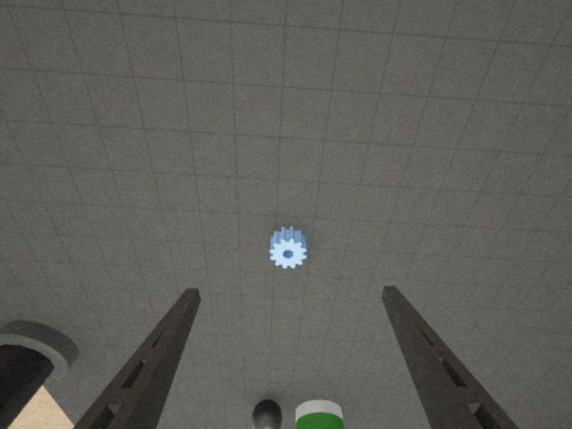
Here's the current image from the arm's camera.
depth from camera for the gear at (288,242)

approx. 19.9 cm

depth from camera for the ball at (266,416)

approx. 32.6 cm

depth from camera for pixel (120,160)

approx. 18.7 cm

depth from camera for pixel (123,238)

approx. 22.2 cm

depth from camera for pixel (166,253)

approx. 23.0 cm

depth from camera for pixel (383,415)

approx. 37.7 cm

